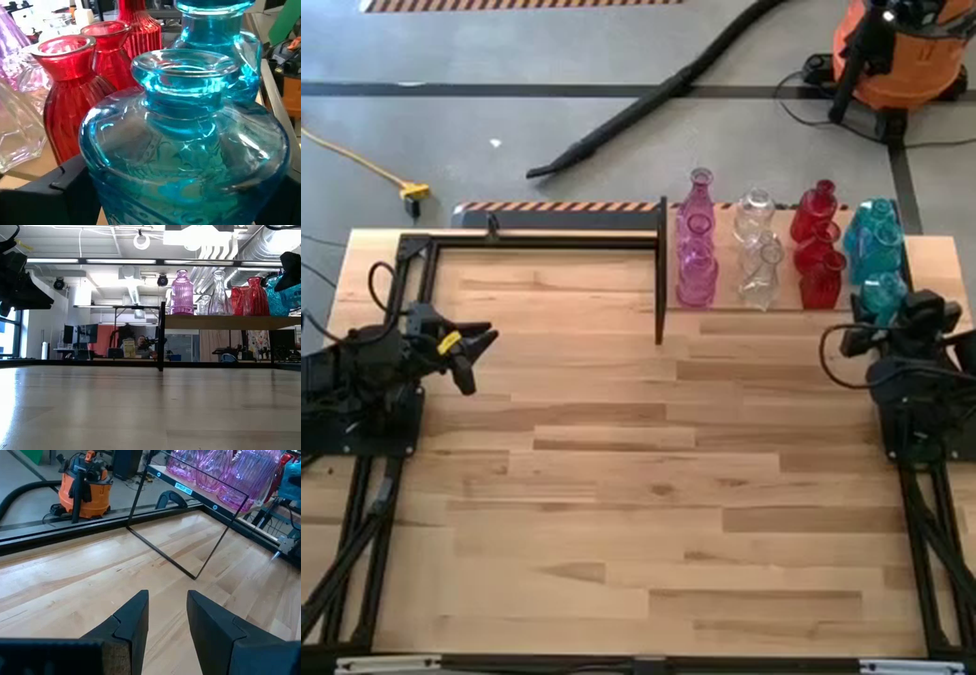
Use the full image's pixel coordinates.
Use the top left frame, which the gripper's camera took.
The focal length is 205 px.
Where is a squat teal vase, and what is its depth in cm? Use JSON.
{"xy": [183, 158], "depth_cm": 6.3}
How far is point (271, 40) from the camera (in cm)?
311.9
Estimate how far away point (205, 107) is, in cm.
6.9
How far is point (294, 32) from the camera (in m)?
2.74
